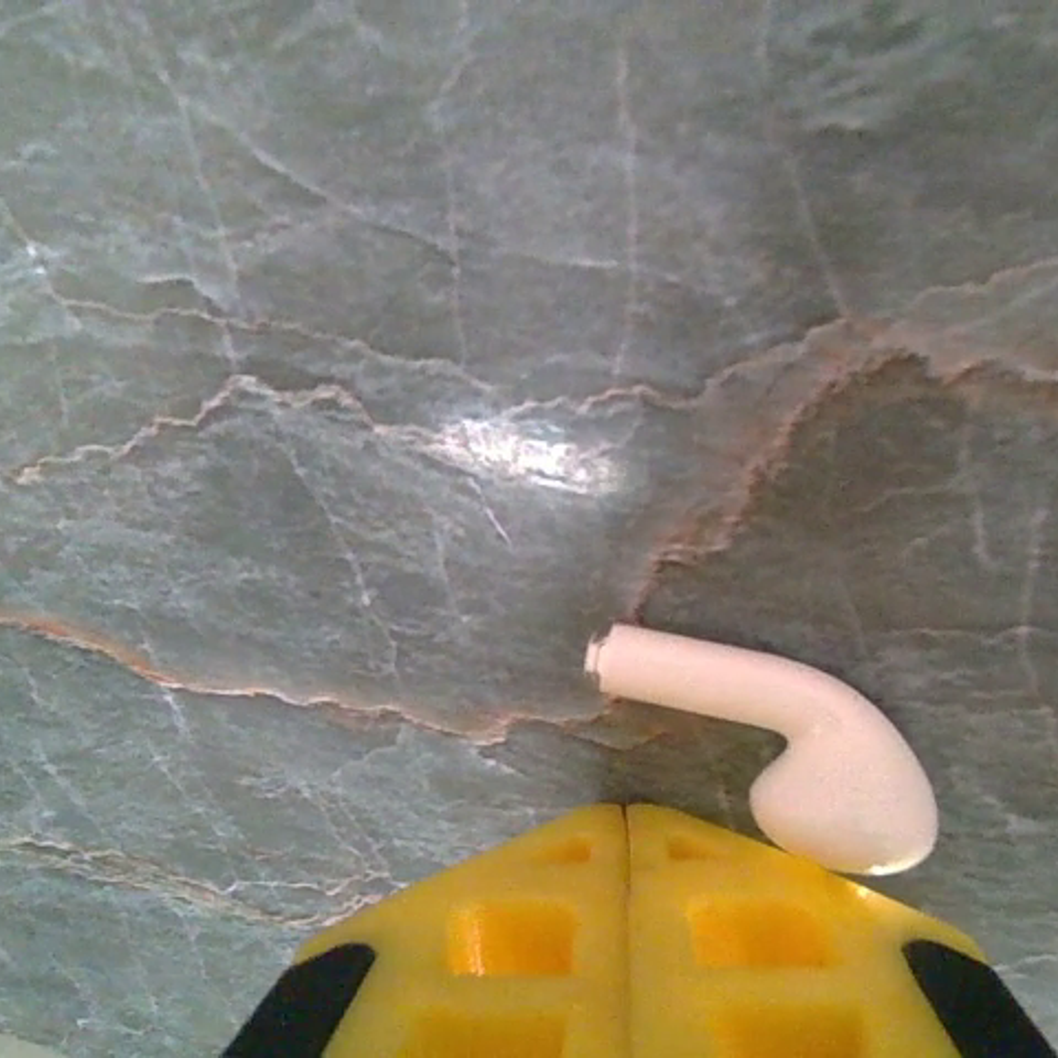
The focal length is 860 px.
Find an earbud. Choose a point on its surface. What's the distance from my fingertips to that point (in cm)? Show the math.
Where the fingertips would meet: at (638, 845), depth ≈ 9.3 cm
Earbud: at (843, 799), depth ≈ 7.8 cm
Forward = object depth − fingertip depth = 7.8 − 9.3 = -1.5 cm
Right of the fingertips ≈ 1.8 cm
Down from the fingertips ≈ -1.0 cm
Total distance = √(forward² + right² + down²) = √((-1.5)² + 1.8² + (-1.0)²) = 2.5 cm
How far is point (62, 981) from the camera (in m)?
0.148
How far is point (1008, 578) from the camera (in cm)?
6.8
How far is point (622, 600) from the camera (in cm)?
7.9
